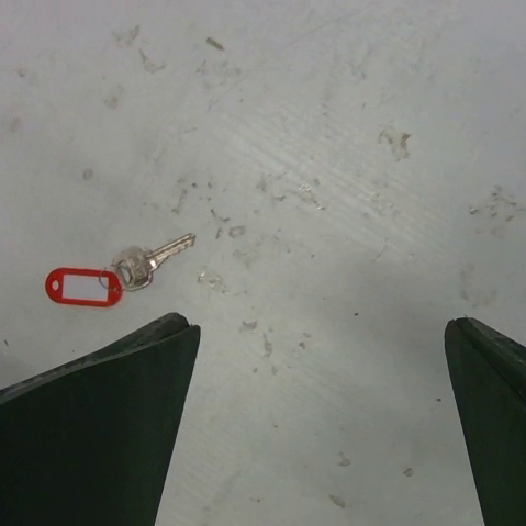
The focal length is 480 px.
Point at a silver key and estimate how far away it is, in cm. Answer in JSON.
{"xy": [135, 263], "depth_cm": 28.6}
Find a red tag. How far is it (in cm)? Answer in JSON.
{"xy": [77, 287], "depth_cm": 28.9}
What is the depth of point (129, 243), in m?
0.287
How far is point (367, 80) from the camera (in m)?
0.273
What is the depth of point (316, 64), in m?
0.276
